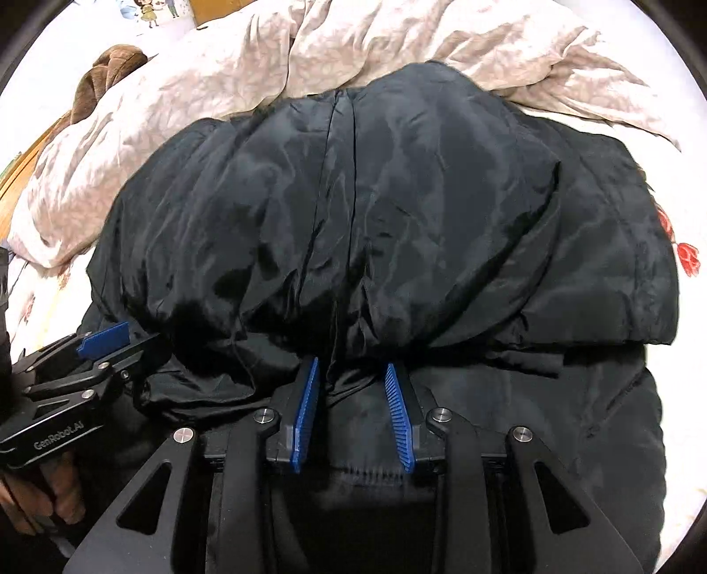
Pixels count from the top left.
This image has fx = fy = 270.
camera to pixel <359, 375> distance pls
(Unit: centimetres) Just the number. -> 11.3
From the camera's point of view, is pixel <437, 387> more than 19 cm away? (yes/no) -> no
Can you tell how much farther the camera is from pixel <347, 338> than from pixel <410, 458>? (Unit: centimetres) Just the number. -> 4.3
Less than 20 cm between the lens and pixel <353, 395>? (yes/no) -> yes
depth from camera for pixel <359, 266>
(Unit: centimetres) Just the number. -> 10.5
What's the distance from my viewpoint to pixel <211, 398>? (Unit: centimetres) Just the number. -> 10.7
